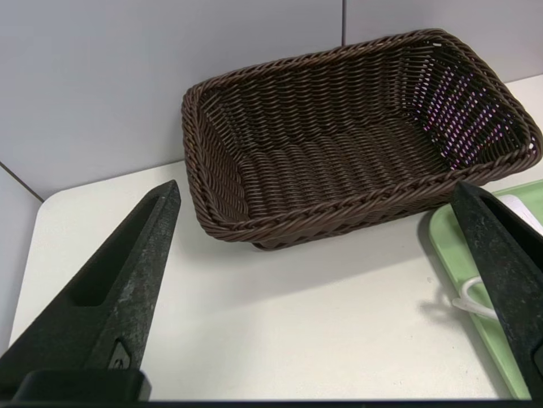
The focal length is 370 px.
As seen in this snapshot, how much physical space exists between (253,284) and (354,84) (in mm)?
247

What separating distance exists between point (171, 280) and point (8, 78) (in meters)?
0.245

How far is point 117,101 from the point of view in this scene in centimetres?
38.8

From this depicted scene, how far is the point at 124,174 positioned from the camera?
0.471m

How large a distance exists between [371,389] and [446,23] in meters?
0.375

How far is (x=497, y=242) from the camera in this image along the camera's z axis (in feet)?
0.303

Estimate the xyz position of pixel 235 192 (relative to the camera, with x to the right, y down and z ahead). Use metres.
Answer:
(-0.038, -0.012, 0.389)

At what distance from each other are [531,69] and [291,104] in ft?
1.074

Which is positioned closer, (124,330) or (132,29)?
(124,330)

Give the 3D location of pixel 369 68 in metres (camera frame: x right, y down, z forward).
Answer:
(0.109, -0.149, 0.398)

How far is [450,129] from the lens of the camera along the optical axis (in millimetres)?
392

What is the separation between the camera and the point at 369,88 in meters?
0.417

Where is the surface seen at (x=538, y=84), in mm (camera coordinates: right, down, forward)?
(350, -157, 462)

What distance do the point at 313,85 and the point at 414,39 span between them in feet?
0.380

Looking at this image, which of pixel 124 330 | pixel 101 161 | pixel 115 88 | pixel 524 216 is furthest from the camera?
pixel 101 161

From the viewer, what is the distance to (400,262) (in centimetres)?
35.0

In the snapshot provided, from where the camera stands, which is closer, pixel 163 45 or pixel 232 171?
pixel 163 45

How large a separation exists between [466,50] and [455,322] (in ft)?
0.876

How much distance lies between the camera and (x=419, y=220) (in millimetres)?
373

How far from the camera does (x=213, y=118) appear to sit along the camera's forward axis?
39.4 centimetres

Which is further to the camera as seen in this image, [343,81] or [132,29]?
[343,81]

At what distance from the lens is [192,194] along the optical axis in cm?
30.7

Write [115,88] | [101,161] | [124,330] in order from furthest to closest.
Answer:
[101,161] → [115,88] → [124,330]
